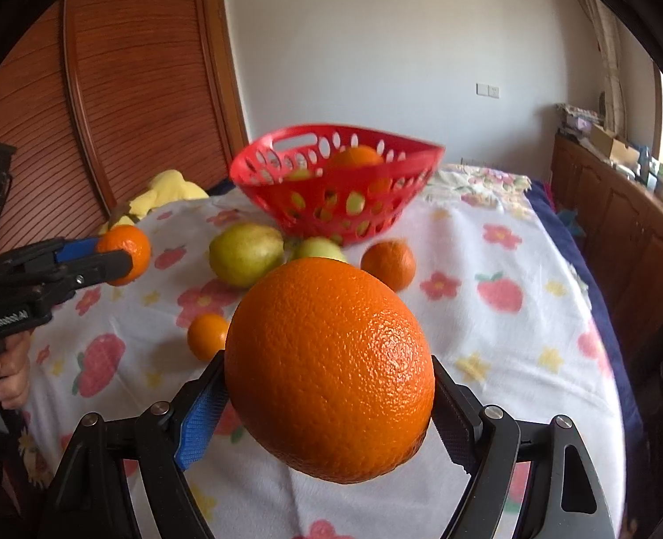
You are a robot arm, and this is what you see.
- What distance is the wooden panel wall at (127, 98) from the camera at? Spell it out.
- Sixty centimetres.
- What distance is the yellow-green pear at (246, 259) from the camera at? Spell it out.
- Twenty-one centimetres.
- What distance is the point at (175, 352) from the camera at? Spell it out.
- Nineteen centimetres.
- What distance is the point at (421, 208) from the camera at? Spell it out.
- Thirty-three centimetres.
